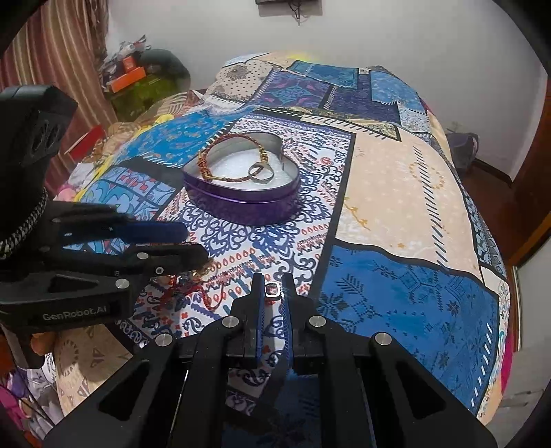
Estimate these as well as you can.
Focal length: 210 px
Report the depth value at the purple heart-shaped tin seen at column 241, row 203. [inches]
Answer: Approximately 6.0 inches.
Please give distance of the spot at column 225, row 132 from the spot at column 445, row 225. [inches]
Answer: Approximately 11.7 inches.
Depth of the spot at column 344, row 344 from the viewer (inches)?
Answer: Approximately 2.5 inches.
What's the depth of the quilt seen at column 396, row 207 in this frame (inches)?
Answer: Approximately 7.1 inches.
